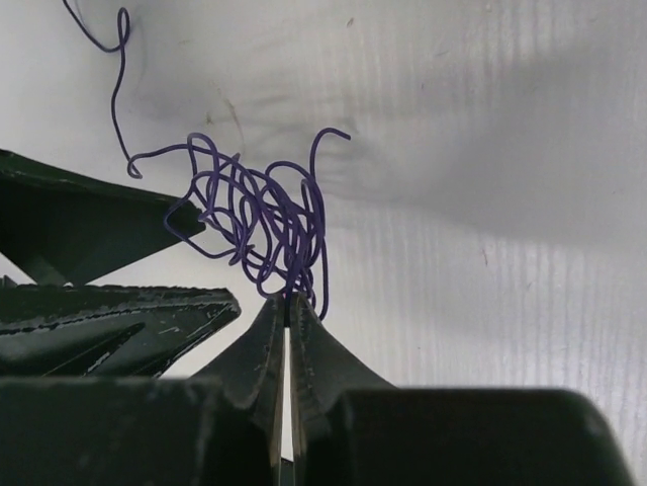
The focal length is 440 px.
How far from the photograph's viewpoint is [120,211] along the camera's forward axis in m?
0.174

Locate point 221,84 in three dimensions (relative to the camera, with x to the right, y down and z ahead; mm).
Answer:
(-48, -74, 201)

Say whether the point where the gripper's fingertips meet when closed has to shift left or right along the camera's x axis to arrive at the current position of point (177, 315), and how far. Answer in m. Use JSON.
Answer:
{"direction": "left", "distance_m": 0.035}

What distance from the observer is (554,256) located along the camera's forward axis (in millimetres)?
163

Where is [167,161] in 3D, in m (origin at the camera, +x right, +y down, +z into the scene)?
(-0.089, -0.046, 0.239)

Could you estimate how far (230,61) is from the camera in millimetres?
193

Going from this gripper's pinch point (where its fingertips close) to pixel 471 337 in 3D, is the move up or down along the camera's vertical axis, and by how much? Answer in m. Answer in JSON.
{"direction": "down", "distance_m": 0.024}

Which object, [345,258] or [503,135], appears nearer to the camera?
[503,135]

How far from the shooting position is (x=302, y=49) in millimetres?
175

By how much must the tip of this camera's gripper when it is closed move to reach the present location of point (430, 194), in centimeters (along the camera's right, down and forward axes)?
(5.5, -3.6, 2.7)

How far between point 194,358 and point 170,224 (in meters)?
0.153

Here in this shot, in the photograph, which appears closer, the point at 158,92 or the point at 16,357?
the point at 16,357

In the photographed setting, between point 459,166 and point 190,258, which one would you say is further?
point 190,258

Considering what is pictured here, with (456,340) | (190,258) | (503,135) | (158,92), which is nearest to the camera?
(503,135)

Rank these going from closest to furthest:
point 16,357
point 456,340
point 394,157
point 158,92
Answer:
point 16,357, point 394,157, point 456,340, point 158,92

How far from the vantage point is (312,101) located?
0.599ft

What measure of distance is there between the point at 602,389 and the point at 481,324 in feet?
0.159

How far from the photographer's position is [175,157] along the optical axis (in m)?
0.235

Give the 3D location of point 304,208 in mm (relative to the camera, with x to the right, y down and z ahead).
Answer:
(-10, -17, 206)

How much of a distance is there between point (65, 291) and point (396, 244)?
12.9cm

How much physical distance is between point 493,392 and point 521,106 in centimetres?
13.8

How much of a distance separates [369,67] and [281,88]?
0.136ft

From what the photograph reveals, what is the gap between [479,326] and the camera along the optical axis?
189mm

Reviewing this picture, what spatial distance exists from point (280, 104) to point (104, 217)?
88 millimetres

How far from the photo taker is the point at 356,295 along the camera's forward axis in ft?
0.704

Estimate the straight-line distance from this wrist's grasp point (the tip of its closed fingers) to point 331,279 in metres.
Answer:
0.071

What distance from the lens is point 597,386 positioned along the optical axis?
0.176 m
